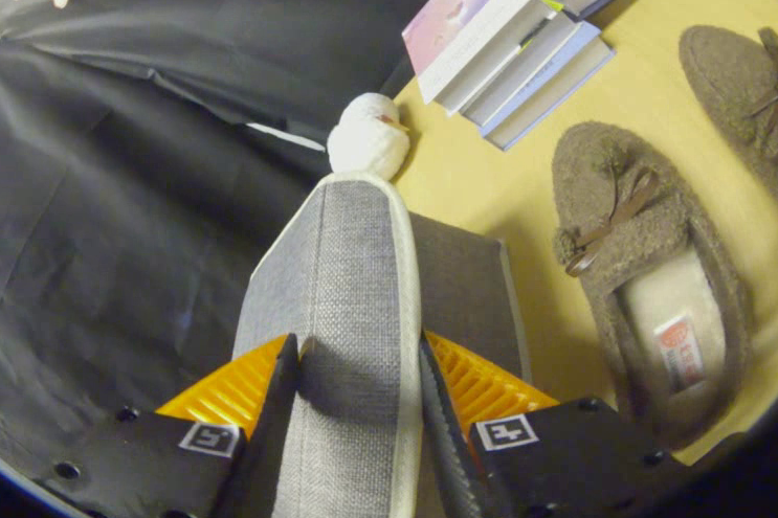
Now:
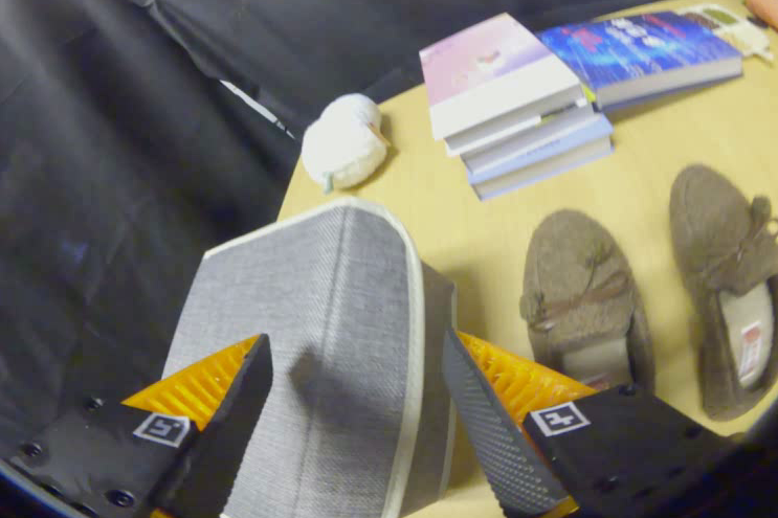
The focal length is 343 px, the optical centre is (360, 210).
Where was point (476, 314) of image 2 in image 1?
[533, 267]
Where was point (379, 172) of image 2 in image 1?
[408, 160]
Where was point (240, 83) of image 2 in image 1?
[266, 121]
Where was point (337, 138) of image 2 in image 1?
[355, 139]
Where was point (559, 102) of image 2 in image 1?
[530, 22]
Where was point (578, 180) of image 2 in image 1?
[591, 94]
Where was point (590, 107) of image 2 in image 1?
[564, 17]
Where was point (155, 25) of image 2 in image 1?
[165, 92]
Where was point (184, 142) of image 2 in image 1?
[232, 187]
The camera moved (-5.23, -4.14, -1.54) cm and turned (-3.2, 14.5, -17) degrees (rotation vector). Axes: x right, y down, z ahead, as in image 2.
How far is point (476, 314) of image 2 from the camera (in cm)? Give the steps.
In image 1: (533, 267)
Lens distortion: too large to triangulate
Estimated depth ≈ 29.9 cm
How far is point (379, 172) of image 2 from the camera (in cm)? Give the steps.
In image 1: (408, 160)
Lens distortion: too large to triangulate
Estimated depth ≈ 51.8 cm
